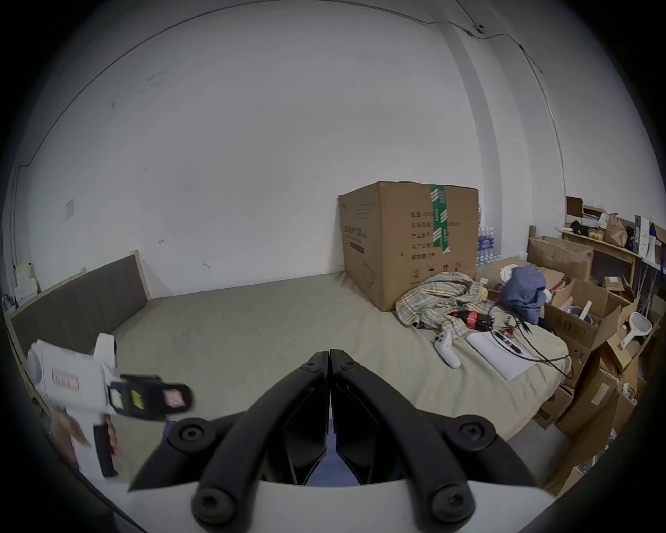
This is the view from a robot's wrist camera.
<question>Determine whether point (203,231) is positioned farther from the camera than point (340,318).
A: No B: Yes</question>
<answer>B</answer>
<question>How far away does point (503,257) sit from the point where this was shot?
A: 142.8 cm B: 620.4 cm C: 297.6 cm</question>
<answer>A</answer>
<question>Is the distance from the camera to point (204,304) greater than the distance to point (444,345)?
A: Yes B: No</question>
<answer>A</answer>
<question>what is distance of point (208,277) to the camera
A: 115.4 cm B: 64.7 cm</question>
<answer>A</answer>
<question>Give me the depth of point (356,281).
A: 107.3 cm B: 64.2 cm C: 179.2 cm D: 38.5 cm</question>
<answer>A</answer>
